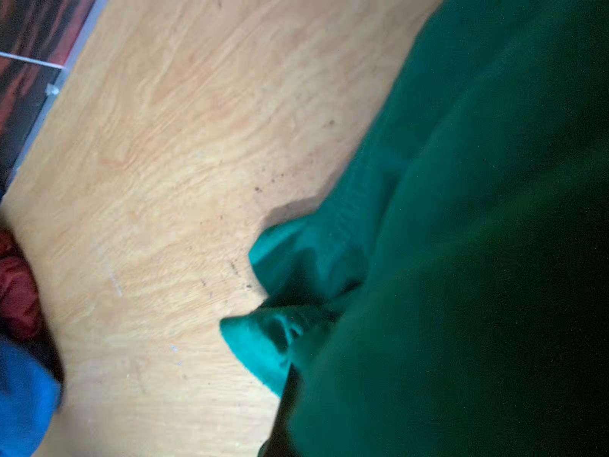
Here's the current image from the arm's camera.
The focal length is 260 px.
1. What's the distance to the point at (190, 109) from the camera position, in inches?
5.5 in
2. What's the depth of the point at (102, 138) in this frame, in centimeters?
18.5 cm
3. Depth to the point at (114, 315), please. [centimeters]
22.1 cm
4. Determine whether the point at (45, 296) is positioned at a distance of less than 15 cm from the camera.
nope
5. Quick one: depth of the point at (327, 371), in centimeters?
7.1 cm
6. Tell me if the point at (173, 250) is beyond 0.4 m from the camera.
nope
